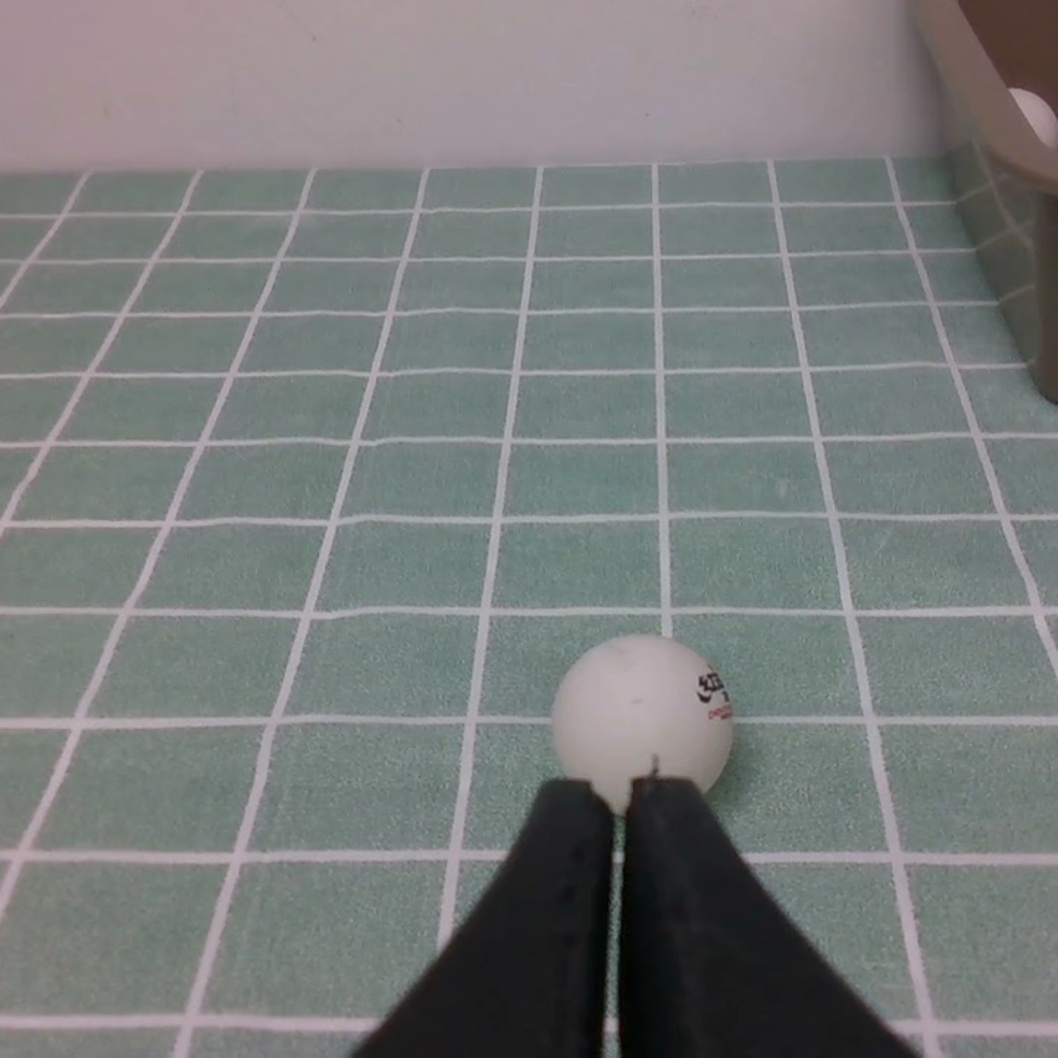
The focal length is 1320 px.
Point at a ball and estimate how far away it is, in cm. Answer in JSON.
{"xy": [644, 703], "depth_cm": 26.9}
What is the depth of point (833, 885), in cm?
26.9
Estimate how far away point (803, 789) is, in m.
0.29
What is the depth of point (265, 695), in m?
0.31
